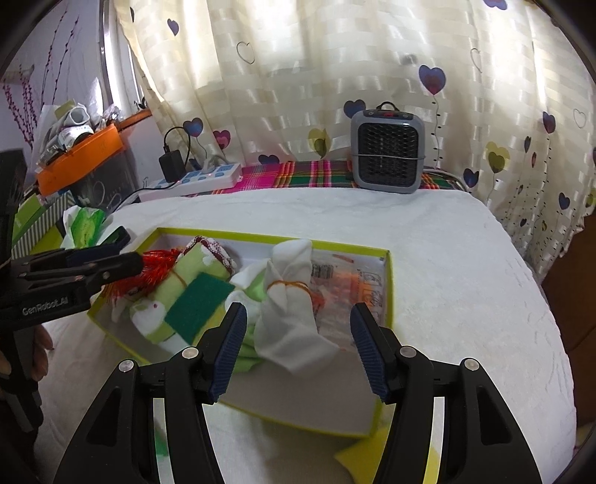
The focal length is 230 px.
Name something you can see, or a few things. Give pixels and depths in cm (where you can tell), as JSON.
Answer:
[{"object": "shallow lime-green-rimmed cardboard box", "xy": [387, 283], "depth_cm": 17.1}, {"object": "orange band", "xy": [289, 283]}, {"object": "white towel-covered table", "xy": [447, 261], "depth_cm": 21.2}]

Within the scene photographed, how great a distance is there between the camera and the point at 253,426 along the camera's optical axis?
4.77 inches

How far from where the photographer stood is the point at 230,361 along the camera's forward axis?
0.267ft

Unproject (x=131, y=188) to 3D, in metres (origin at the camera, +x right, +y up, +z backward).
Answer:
(-0.490, 0.181, -0.532)

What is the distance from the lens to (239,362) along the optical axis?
14.9 centimetres

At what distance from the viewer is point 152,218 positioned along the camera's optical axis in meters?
0.350

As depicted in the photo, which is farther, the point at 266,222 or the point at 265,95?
the point at 265,95

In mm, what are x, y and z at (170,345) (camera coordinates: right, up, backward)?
(-112, -85, -168)

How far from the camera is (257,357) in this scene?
15.4 cm

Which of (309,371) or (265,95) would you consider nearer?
(309,371)

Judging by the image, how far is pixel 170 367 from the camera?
0.207 ft

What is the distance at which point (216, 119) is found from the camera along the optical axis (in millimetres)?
433

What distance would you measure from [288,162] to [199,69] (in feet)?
1.015

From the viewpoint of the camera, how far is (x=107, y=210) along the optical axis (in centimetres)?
44.5

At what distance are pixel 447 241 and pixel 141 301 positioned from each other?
329 mm

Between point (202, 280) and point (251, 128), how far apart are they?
379mm

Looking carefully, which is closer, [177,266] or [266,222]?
[177,266]
